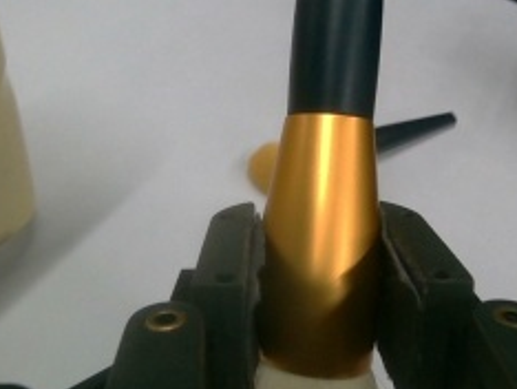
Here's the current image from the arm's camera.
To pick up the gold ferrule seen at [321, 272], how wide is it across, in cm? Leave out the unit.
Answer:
2
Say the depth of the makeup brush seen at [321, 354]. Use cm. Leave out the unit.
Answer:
8
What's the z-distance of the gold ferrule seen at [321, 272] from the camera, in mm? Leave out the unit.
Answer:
80
